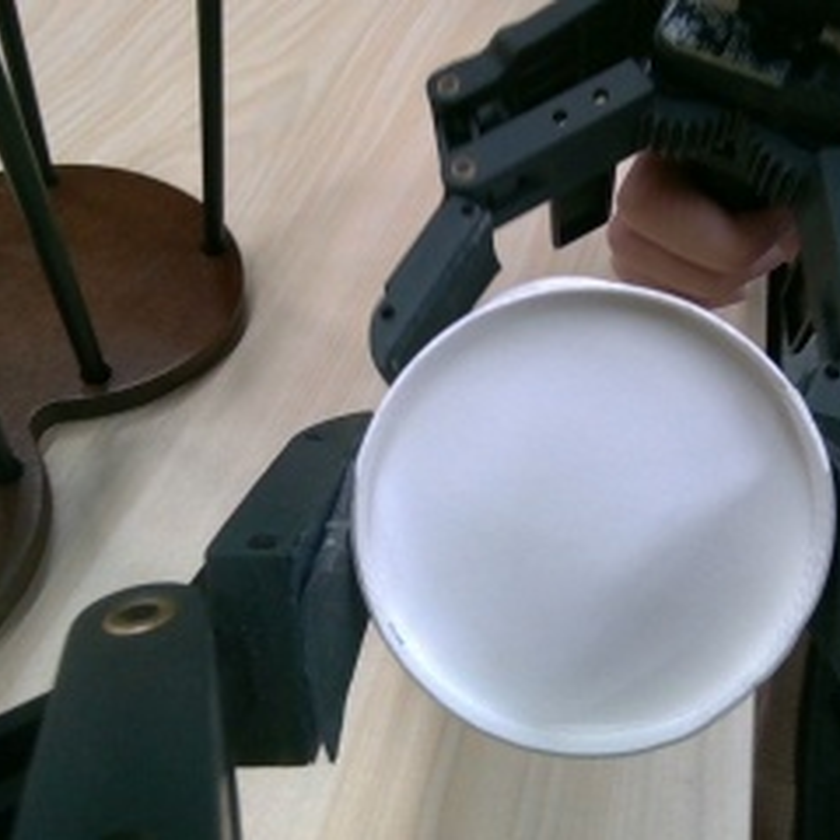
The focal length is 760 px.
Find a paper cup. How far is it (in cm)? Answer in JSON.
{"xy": [593, 502], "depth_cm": 8.5}
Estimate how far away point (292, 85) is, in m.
0.350
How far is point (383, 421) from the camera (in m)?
0.084
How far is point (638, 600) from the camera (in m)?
0.085
